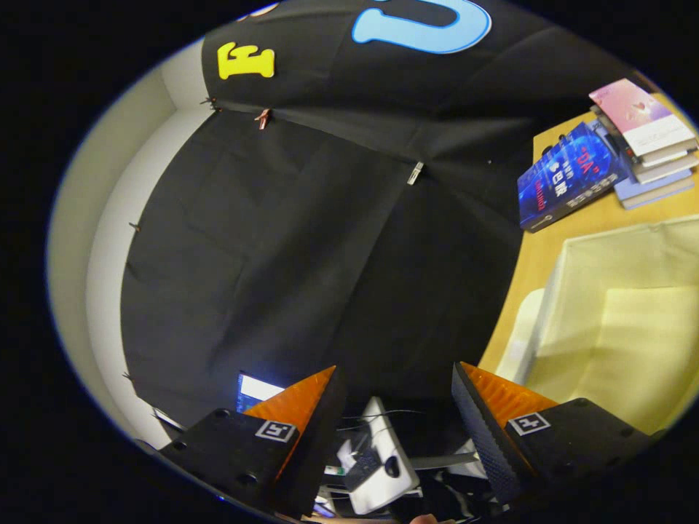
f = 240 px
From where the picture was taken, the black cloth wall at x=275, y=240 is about thirty-three inches away.
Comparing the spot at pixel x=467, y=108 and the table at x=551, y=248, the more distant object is the spot at pixel x=467, y=108.
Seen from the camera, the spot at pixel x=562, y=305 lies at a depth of six inches.
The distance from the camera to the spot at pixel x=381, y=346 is thirty-two inches.
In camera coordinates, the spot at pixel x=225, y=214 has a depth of thirty-three inches.
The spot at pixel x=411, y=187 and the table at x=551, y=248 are twenty-five inches apart.
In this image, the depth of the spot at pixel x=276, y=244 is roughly thirty-three inches.
